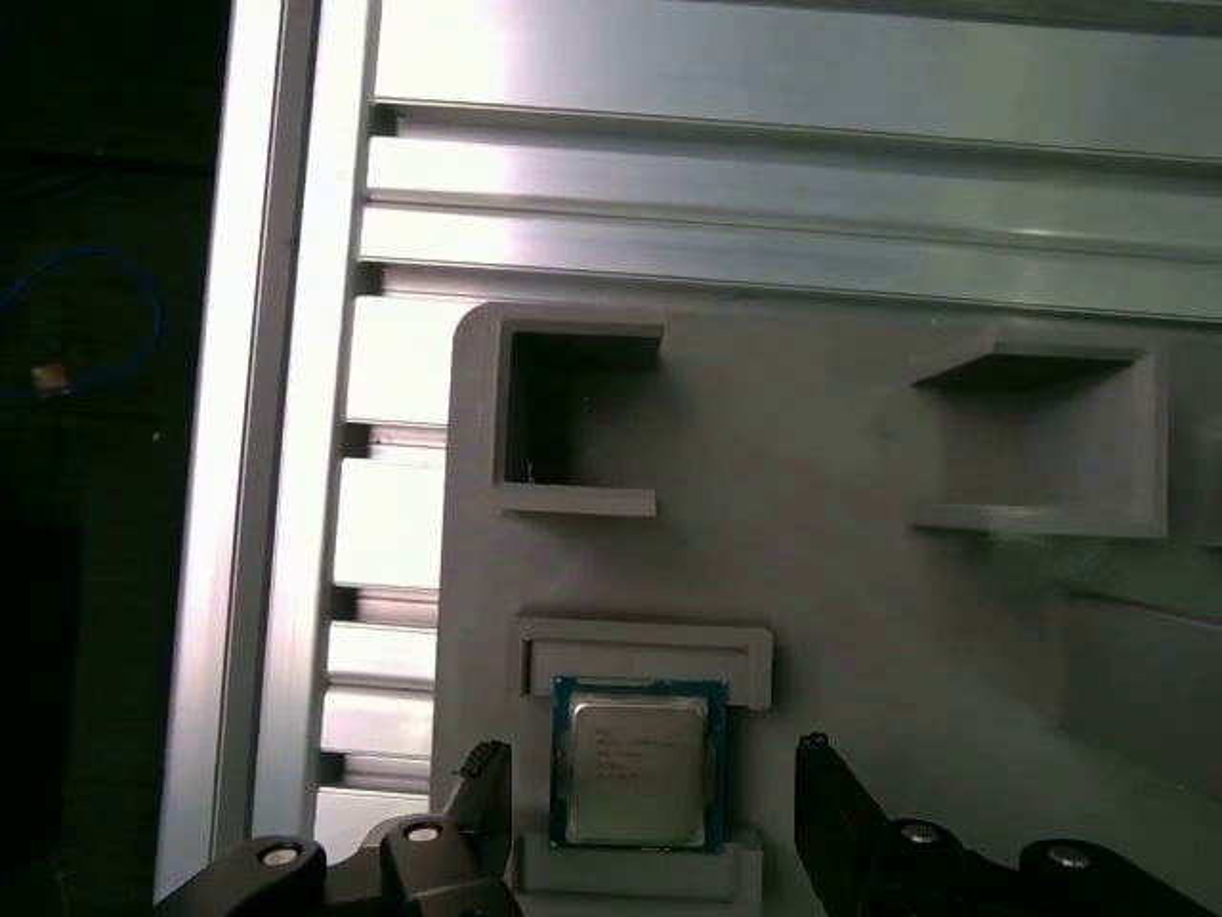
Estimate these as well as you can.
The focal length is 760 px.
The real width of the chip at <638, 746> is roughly 0.036 m.
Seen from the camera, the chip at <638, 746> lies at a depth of 0.160 m.
